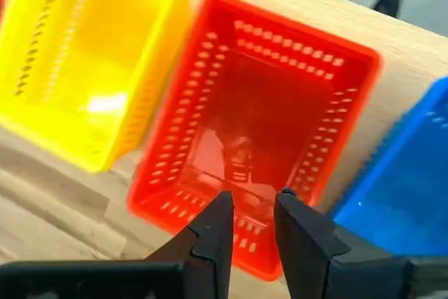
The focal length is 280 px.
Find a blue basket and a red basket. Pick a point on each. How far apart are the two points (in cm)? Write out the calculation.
Blue basket: pixel (417, 202), depth: about 21.3 cm
Red basket: pixel (273, 82), depth: about 22.4 cm
Offset in the image plane: about 14.6 cm
Depth offset = 22.4 - 21.3 = 1.1 cm
Total distance = sqrt(offset in the image plane^2 + depth offset^2) = sqrt(14.6^2 + 1.1^2) = 14.6 cm
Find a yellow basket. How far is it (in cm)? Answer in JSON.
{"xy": [82, 55], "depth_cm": 25.3}
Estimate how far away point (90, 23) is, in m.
0.249
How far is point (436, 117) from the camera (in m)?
0.190
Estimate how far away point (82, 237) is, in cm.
44.0
